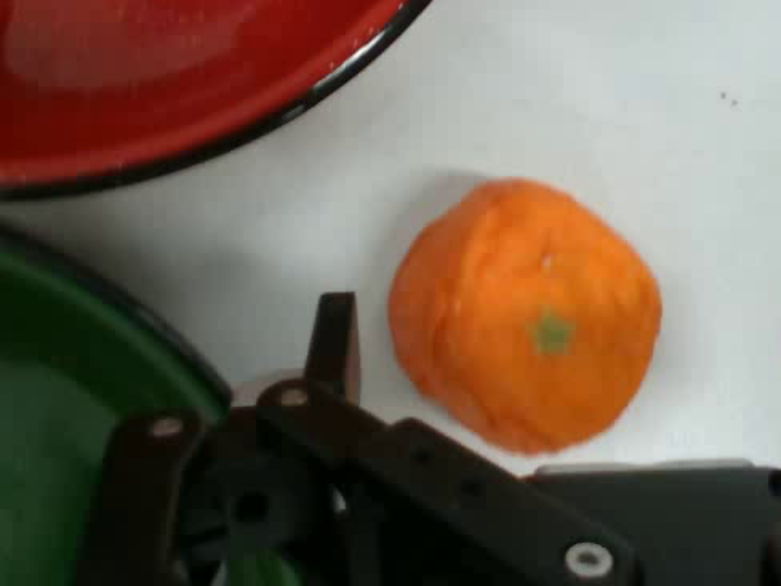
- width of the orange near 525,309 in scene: 6.4 cm.
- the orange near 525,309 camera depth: 21.6 cm.
